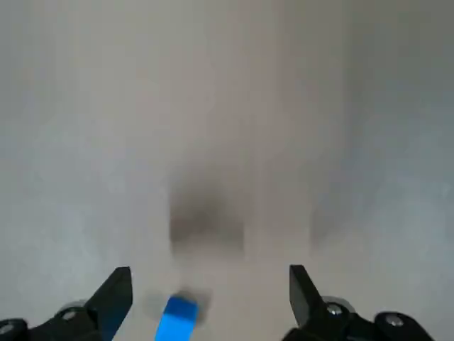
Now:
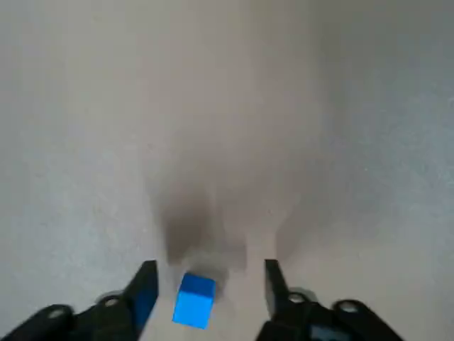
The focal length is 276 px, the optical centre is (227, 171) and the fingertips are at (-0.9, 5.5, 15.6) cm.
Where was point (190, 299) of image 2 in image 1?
[173, 322]
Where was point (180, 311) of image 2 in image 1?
[162, 333]
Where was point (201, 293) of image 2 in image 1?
[183, 316]
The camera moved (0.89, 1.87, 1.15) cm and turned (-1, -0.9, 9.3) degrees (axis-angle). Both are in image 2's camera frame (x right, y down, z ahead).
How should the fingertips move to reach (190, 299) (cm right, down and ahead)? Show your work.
In image 1: (173, 322)
Lens distortion: small
With the camera's turn undone = (173, 322) rotated by (1, 0.9, -9.3) degrees = (202, 322)
Parallax in y = 322 - 299 = 23 px
Pixels from centre = 322 - 171 = 151 px
Depth = (focal length · move down - pixels from centre · move ahead) / parallax = (276 · 1.87 - 151 · 1.15) / 23 = (516.12 - 173.65) / 23 = 342.47 / 23 = 14.9 cm
Right of the camera = (x - centre x) · depth / focal length = (190 - 227) · 14.9 / 276 = -2.0 cm
Down from the camera = (y - centre y) · depth / focal length = (299 - 171) · 14.9 / 276 = 6.9 cm
From the fingertips = (right, down, depth) - fingertips = (-2.0, 6.9, 14.9) - (-0.9, 5.5, 15.6) = (-1.1, 1.4, -0.7) cm
Would closing now pinch that exact spot? maybe
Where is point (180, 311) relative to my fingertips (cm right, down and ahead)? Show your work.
In image 1: (162, 333)
Lens distortion: small
With the camera's turn undone = (162, 333) rotated by (1, 0.9, -9.3) degrees = (193, 334)
Parallax in y = 334 - 311 = 23 px
Pixels from centre = 334 - 171 = 163 px
Depth = (focal length · move down - pixels from centre · move ahead) / parallax = (276 · 1.87 - 163 · 1.15) / 23 = (516.12 - 187.45) / 23 = 328.67 / 23 = 14.3 cm
Right of the camera = (x - centre x) · depth / focal length = (180 - 227) · 14.3 / 276 = -2.4 cm
Down from the camera = (y - centre y) · depth / focal length = (311 - 171) · 14.3 / 276 = 7.3 cm
From the fingertips = (right, down, depth) - fingertips = (-2.4, 7.3, 14.3) - (-0.9, 5.5, 15.6) = (-1.5, 1.8, -1.3) cm
Would closing now pinch that exact spot? maybe
